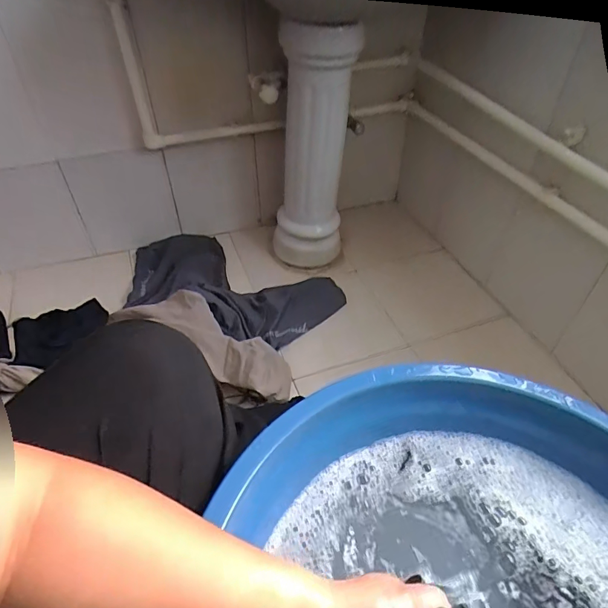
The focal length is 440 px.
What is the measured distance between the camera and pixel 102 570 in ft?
0.85

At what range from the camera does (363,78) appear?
109.8cm

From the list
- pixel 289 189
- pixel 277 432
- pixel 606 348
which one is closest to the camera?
pixel 277 432

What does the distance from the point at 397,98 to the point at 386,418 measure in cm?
98.7

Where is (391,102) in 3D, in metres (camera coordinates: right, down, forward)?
(0.243, -0.556, 1.201)

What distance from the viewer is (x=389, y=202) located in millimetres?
1340

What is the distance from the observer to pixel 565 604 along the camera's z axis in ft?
1.26

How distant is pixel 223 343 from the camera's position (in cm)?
97.3

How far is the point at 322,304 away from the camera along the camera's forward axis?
1.10m

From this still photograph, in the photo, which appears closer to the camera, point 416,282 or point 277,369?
point 277,369

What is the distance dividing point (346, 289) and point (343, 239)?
0.17 m

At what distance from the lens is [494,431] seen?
49.1 cm

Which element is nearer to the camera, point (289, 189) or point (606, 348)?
point (606, 348)

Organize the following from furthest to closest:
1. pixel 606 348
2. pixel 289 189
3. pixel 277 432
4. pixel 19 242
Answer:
pixel 19 242 → pixel 289 189 → pixel 606 348 → pixel 277 432

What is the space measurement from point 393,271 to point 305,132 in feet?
1.61

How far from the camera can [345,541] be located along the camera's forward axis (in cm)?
41.7

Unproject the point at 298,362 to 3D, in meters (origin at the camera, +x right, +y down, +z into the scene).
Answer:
(-0.013, 0.144, 1.073)

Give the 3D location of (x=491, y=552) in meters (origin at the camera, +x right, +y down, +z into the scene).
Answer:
(0.177, 0.235, 0.412)

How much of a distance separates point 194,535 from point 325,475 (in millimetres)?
199

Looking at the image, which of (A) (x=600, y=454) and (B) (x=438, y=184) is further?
(B) (x=438, y=184)

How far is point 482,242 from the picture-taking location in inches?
48.09

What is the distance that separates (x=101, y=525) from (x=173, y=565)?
0.05 meters

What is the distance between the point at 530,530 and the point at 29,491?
436 mm
